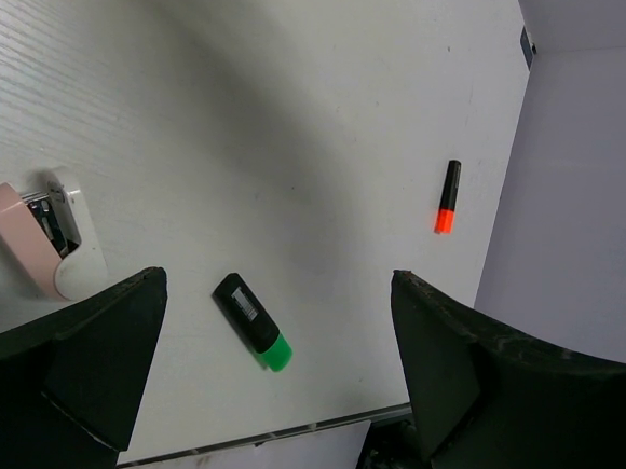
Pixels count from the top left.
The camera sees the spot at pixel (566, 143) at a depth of 857mm.
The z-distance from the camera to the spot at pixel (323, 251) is 410mm.
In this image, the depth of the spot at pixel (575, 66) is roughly 878mm.
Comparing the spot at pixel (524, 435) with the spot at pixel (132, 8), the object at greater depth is the spot at pixel (132, 8).
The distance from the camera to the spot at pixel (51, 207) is 195mm.
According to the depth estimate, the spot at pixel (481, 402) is 79mm from the camera.
